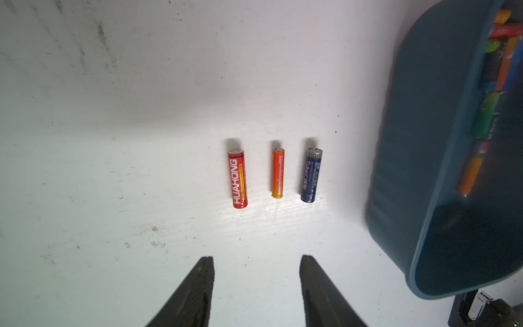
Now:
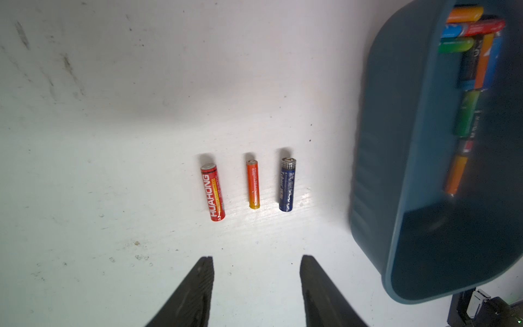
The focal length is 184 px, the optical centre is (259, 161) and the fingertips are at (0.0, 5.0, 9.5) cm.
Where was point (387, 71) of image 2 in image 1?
[422, 64]
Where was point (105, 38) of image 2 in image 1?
[142, 8]
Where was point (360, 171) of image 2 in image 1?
[385, 165]
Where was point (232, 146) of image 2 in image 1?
[260, 133]
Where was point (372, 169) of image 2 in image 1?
[399, 162]
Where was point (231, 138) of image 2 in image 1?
[259, 124]
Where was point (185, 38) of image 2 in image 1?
[223, 16]
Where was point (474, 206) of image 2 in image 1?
[487, 207]
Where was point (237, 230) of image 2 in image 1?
[256, 220]
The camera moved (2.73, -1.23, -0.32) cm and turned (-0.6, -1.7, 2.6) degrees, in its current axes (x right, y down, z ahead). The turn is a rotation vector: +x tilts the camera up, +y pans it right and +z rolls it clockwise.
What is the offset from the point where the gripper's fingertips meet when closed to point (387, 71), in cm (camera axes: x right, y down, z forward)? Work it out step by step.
In image 1: (422, 64)
Lens distortion: small
With the camera's turn undone = (422, 64) rotated by (0.6, 1.7, -2.6) degrees = (428, 51)
Shift in x = 428 − 387 = 41 px
Pixels from centre = 428 − 259 = 169 px
Depth = (focal length × move right − pixels from centre × move ahead) / shift = (184 × 2.73 − 169 × (-0.32)) / 41 = (502.32 − (-54.08)) / 41 = 556.4 / 41 = 13.6 cm
Right of the camera ≈ 9.5 cm
Down from the camera ≈ -6.3 cm
Offset = (right, down, depth) − fingertips = (9.5, -6.3, 13.6) − (0.0, 5.0, 9.5) = (9.5, -11.3, 4.1) cm
If I closed now, would that point be between the fingertips? no
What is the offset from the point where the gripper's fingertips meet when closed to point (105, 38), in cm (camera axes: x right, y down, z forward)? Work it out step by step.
In image 1: (142, 8)
Lens distortion: small
With the camera's turn undone = (142, 8) rotated by (0.6, 1.7, -2.6) degrees = (142, 13)
Shift in x = 142 − 105 = 37 px
Pixels from centre = 142 − 259 = -117 px
Depth = (focal length × move right − pixels from centre × move ahead) / shift = (184 × 2.73 − (-117) × (-0.32)) / 37 = (502.32 − 37.44) / 37 = 464.88 / 37 = 12.6 cm
Right of the camera ≈ -10.6 cm
Down from the camera ≈ -8.0 cm
Offset = (right, down, depth) − fingertips = (-10.6, -8.0, 12.6) − (0.0, 5.0, 9.5) = (-10.6, -13.0, 3.1) cm
If I closed now, would that point be between the fingertips? no
